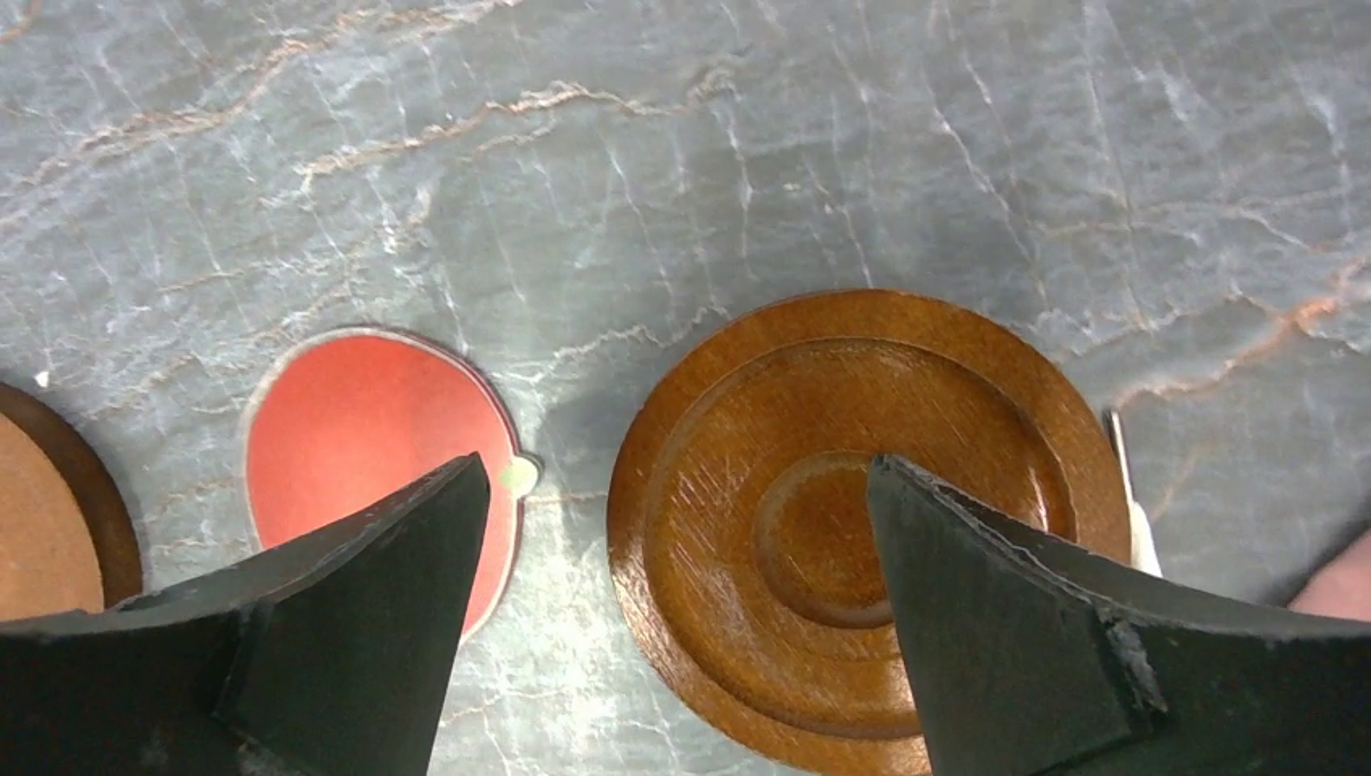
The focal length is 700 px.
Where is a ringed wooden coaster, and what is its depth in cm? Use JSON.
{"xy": [849, 375], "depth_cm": 14.8}
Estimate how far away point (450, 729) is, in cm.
18.7
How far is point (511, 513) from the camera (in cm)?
17.3
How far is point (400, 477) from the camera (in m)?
0.178
